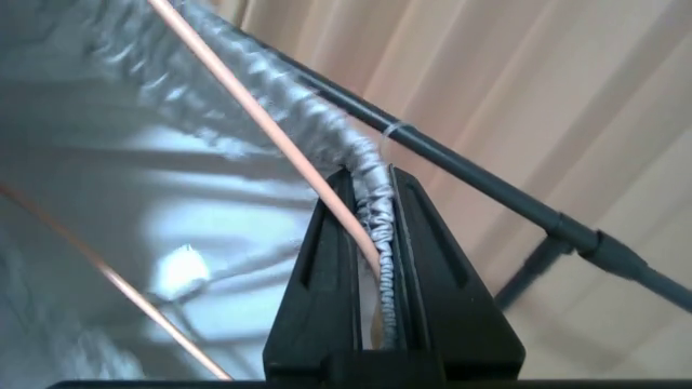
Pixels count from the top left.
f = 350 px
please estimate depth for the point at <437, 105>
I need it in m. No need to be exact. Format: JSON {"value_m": 0.49}
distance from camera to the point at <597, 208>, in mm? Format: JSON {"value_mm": 497}
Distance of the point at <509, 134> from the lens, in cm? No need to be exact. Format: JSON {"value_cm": 48}
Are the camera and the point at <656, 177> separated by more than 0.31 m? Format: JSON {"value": true}
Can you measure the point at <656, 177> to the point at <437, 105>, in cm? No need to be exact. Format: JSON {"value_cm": 30}
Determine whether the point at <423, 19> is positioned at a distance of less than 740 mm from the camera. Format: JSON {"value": true}
